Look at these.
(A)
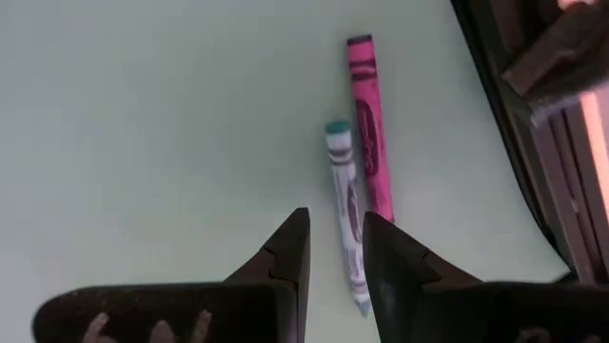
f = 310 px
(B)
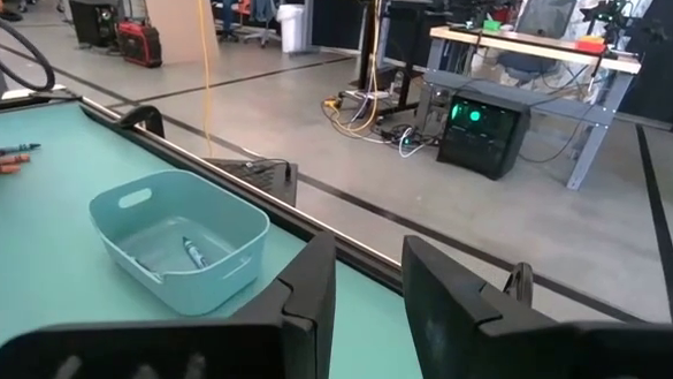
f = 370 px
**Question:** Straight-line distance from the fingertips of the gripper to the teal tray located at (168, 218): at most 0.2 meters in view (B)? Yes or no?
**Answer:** no

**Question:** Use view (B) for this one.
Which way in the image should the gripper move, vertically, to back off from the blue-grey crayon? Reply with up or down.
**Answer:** up

